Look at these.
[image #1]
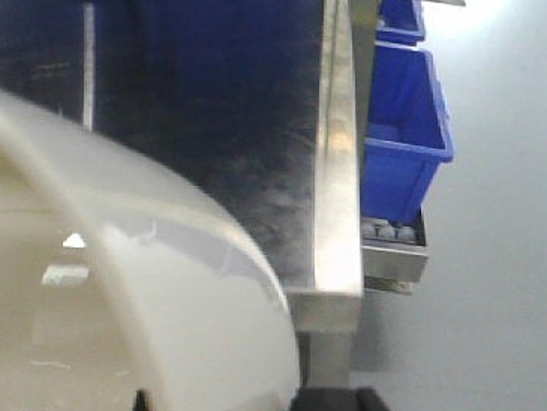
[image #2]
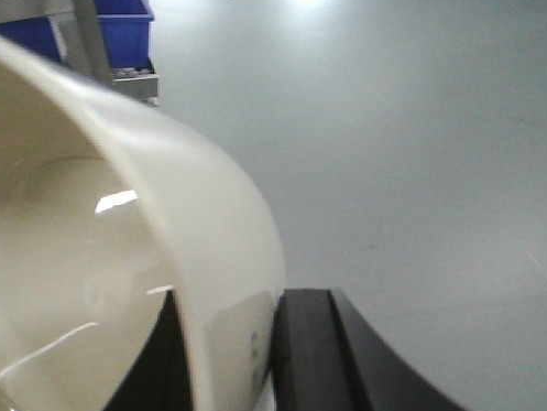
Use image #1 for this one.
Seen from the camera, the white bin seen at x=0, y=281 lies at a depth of 6.5 in.
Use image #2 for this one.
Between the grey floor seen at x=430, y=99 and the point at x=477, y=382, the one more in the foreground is the point at x=477, y=382.
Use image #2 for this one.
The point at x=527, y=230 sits 56.0 in from the camera.
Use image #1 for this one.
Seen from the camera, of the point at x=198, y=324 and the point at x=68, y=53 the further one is the point at x=68, y=53.
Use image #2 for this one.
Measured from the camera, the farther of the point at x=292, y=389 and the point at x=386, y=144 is the point at x=386, y=144.
